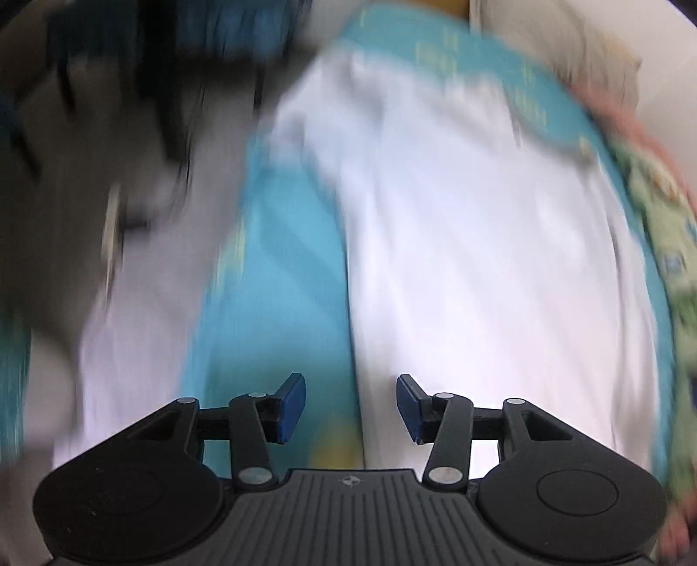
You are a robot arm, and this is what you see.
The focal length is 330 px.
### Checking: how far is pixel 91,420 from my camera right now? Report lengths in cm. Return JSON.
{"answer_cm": 44.7}

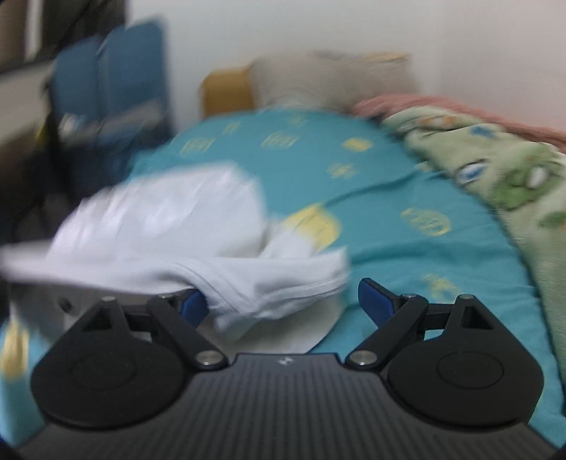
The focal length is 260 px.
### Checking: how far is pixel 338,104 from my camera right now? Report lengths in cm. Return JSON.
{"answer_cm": 89.0}

